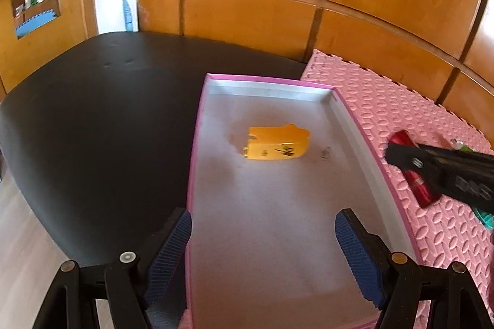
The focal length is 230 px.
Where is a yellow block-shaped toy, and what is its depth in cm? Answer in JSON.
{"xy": [287, 141], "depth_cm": 22.7}
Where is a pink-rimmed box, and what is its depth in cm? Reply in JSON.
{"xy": [271, 282], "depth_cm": 15.3}
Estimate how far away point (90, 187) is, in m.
0.214
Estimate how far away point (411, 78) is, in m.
0.469
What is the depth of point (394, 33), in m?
0.419
